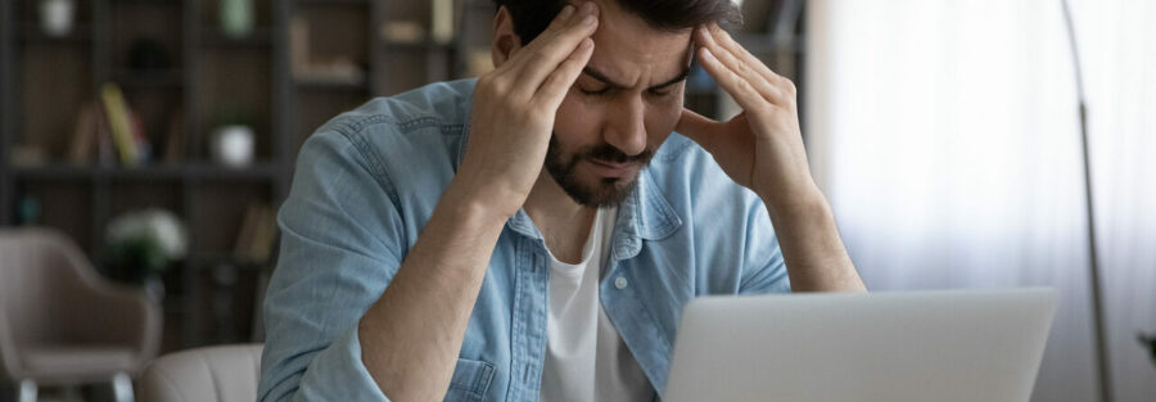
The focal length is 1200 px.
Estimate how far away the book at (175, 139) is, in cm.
516.4
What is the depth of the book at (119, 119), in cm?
501.6
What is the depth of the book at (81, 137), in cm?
504.7
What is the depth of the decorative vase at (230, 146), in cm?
508.6
